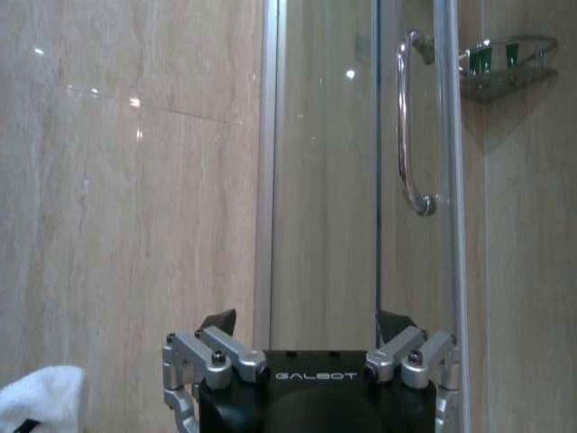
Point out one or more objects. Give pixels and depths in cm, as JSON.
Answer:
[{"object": "towel", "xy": [41, 395], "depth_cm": 40.0}, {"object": "chrome door handle", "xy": [403, 126], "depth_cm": 32.9}]

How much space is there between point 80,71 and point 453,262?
70.5 cm

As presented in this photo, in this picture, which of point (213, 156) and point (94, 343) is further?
point (213, 156)

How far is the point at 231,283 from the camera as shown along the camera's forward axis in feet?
2.247

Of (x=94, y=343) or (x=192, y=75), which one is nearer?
(x=94, y=343)

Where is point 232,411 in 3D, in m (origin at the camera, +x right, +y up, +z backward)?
(-0.023, -0.057, -0.116)

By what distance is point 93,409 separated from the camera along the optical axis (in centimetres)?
56.2

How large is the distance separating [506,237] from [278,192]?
86.4 cm

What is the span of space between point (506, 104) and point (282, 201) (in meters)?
0.909

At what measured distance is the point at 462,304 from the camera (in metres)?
0.308

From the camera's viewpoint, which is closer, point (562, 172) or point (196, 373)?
point (196, 373)

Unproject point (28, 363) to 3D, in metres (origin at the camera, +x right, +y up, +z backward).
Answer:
(-0.477, -0.198, -0.530)

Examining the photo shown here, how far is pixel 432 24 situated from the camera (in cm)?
34.9

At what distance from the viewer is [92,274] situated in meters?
0.574

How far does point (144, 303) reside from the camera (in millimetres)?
609

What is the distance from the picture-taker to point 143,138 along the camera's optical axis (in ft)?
2.048

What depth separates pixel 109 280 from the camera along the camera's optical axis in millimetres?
586

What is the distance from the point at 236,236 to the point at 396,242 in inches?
16.78
